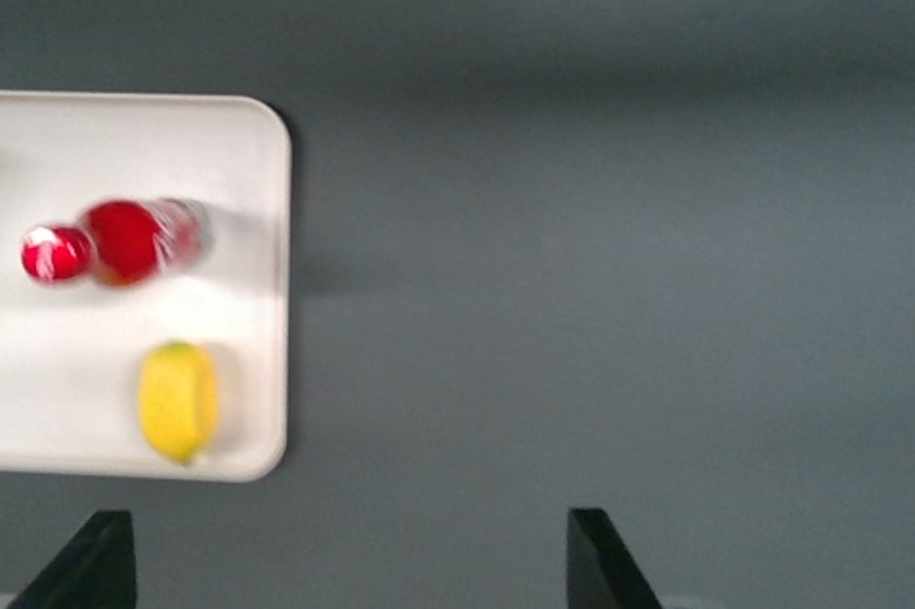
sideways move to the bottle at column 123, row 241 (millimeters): 134 left
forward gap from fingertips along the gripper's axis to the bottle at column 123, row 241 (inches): 9.6
